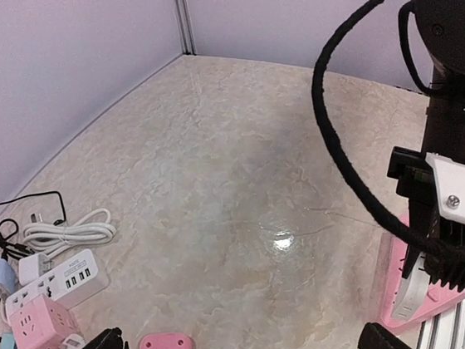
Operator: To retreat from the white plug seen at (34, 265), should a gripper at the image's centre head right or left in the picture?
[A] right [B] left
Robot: [A]
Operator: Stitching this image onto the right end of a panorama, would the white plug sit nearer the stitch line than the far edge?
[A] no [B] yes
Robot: [B]
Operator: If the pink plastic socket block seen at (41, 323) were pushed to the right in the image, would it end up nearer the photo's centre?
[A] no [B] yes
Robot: [B]
